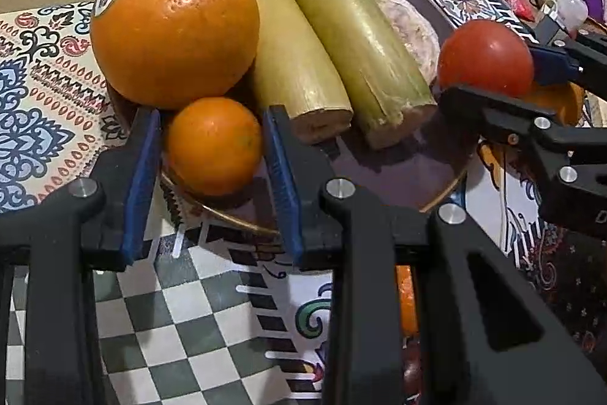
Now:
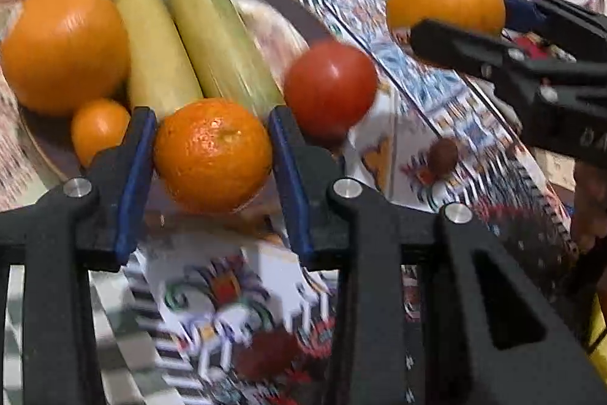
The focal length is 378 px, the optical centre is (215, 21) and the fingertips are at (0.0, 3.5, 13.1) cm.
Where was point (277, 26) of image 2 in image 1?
[400, 7]
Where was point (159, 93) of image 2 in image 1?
[291, 80]
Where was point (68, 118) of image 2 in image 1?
[175, 111]
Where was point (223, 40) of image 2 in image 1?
[360, 18]
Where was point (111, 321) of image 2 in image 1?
[236, 359]
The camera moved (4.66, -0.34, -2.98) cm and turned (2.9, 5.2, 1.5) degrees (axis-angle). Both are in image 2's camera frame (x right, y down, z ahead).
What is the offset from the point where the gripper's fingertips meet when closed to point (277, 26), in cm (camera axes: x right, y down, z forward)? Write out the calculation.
Same point in image 1: (400, 7)
Lens distortion: too large to triangulate
Estimated depth ~ 23.0 cm
Right of the camera = (x - centre x) * depth / focal length = (277 - 215) * 23.0 / 378 = 3.8 cm
Down from the camera = (y - centre y) * depth / focal length = (26 - 21) * 23.0 / 378 = 0.3 cm
From the fingertips = (right, down, depth) - fingertips = (3.8, 0.3, 23.0) - (0.0, 3.5, 13.1) = (3.8, -3.2, 9.9) cm
Would closing now pinch that exact spot? no
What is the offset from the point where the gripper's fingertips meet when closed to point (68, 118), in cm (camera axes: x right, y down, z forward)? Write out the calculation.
Same point in image 1: (175, 111)
Lens distortion: too large to triangulate
Estimated depth ~ 17.9 cm
Right of the camera ~ -7.5 cm
Down from the camera ~ 5.0 cm
From the fingertips = (right, down, depth) - fingertips = (-7.5, 5.0, 17.9) - (0.0, 3.5, 13.1) = (-7.5, 1.5, 4.8) cm
Would closing now pinch that exact spot? no
